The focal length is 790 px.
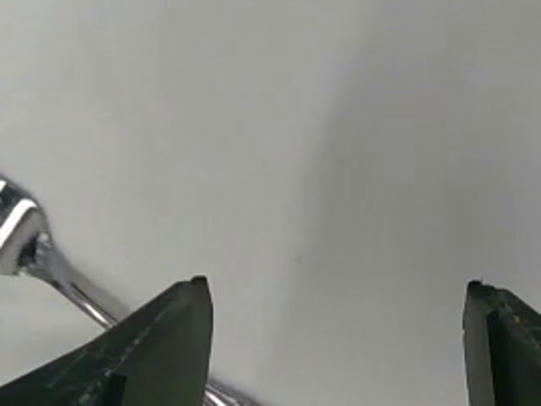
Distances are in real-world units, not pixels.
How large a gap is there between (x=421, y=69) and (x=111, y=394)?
0.466 ft

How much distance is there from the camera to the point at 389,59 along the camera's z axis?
212 millimetres

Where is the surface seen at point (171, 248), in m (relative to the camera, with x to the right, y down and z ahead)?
(-0.028, 0.013, 0.233)

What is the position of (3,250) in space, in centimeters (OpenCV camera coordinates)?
(-8.1, 1.4, 24.8)

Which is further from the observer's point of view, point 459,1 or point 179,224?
point 179,224

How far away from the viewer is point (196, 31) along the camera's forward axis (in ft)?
0.742

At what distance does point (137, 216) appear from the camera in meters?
0.236

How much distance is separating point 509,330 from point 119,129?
0.148m

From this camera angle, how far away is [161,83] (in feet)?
0.755

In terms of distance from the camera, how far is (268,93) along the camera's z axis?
0.222m

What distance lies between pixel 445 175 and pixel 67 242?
11.4 centimetres

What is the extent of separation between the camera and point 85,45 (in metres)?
0.237

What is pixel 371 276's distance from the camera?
21.7cm

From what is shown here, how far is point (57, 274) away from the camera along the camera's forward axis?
0.244 m

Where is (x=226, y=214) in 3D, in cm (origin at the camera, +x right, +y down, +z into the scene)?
(-1.2, 0.3, 22.7)

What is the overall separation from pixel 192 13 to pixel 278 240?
69 mm

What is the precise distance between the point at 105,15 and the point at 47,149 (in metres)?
0.044

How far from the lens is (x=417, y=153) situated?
0.212 metres

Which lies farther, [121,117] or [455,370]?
[121,117]

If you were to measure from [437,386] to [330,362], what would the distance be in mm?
31
